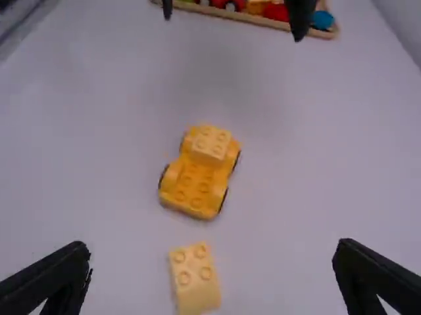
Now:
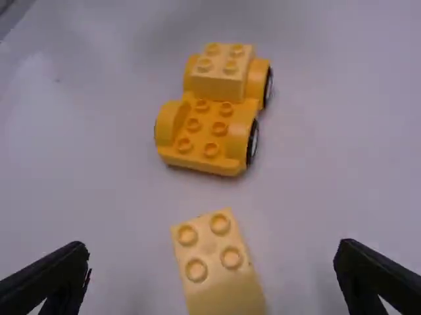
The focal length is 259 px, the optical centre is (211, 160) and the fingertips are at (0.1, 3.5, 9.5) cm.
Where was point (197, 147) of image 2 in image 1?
[188, 198]
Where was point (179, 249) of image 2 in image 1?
[174, 264]
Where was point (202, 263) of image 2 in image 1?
[188, 275]
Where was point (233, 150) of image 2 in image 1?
[211, 204]
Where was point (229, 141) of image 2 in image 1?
[210, 198]
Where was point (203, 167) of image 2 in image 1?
[190, 211]
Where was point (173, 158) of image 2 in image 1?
[172, 203]
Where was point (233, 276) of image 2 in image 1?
[206, 284]
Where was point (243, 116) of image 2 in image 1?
[219, 180]
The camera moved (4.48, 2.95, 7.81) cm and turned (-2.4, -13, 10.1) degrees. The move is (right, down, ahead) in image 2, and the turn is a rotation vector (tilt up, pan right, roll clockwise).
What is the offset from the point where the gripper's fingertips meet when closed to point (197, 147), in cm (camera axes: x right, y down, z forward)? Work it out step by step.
Same point in image 1: (188, 198)
Lens distortion: small
Corrected for the turn = (188, 198) rotated by (2.4, 13, -10.1) degrees = (253, 186)
Shift in x = 253 - 197 = 56 px
Pixels from centre = 253 - 211 = 42 px
Depth = (focal length * move right - pixels from centre * move ahead) / shift = (259 * 4.48 - 42 * 7.81) / 56 = (1160.32 - 328.02) / 56 = 832.3 / 56 = 14.9 cm
Right of the camera = (x - centre x) * depth / focal length = (197 - 211) * 14.9 / 259 = -0.8 cm
Down from the camera = (y - centre y) * depth / focal length = (147 - 160) * 14.9 / 259 = -0.7 cm
From the fingertips = (right, down, depth) - fingertips = (-0.8, -0.7, 14.9) - (0.1, 3.5, 9.5) = (-0.9, -4.2, 5.4) cm
Between the fingers? no
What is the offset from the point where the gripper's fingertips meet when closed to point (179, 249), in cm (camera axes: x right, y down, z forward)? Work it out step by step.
Same point in image 1: (174, 264)
Lens distortion: small
Corrected for the turn = (174, 264) rotated by (2.4, 13, -10.1) degrees = (250, 251)
Shift in x = 250 - 179 = 71 px
Pixels from centre = 250 - 211 = 39 px
Depth = (focal length * move right - pixels from centre * move ahead) / shift = (259 * 4.48 - 39 * 7.81) / 71 = (1160.32 - 304.59) / 71 = 855.73 / 71 = 12.1 cm
Right of the camera = (x - centre x) * depth / focal length = (179 - 211) * 12.1 / 259 = -1.5 cm
Down from the camera = (y - centre y) * depth / focal length = (249 - 160) * 12.1 / 259 = 4.2 cm
From the fingertips = (right, down, depth) - fingertips = (-1.5, 4.2, 12.1) - (0.1, 3.5, 9.5) = (-1.6, 0.7, 2.6) cm
Between the fingers? no
